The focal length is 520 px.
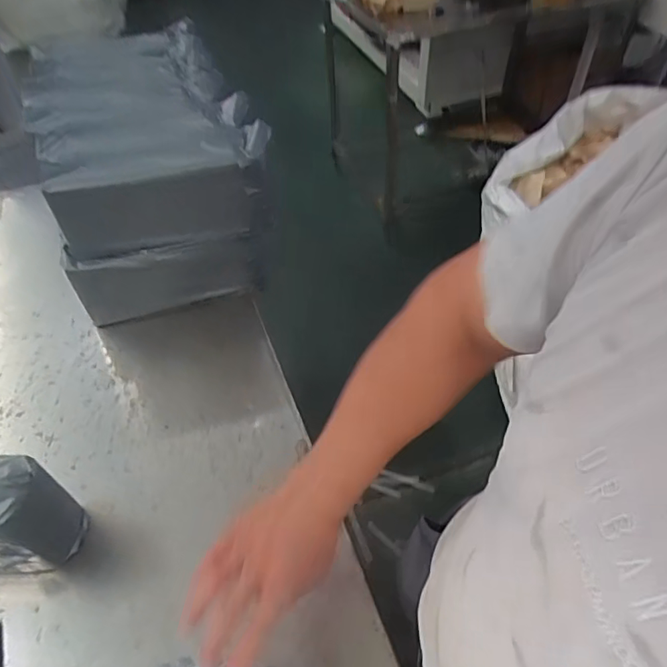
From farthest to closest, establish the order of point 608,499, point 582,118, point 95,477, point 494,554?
point 582,118 → point 95,477 → point 494,554 → point 608,499

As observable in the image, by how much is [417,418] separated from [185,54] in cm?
86.0

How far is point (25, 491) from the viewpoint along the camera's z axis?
0.551 metres

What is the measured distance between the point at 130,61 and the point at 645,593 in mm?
1213

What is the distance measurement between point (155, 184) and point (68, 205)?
0.435 ft

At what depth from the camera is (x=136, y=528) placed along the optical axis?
678 millimetres

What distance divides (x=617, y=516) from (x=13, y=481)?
55.8 centimetres

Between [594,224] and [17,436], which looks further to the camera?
[17,436]

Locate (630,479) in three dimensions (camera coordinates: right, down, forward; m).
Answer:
(0.124, 0.061, 0.218)

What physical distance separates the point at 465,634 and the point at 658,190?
0.915 feet

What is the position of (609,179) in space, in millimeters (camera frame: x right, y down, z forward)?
(145, -81, 275)

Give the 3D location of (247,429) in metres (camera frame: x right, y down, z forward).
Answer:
(-0.124, 0.138, 0.754)

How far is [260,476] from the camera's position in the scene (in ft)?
2.288

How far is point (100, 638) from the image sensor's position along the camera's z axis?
1.912 feet

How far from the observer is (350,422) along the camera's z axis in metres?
0.497

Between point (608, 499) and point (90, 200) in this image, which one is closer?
point (608, 499)

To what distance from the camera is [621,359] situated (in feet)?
0.772

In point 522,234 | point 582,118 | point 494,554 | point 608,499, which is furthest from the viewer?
point 582,118

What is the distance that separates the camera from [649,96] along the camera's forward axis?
1959 mm

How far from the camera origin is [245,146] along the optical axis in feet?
2.550

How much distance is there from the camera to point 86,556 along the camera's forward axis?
0.665 metres

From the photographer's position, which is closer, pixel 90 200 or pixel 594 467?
pixel 594 467

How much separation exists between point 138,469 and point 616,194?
2.183ft
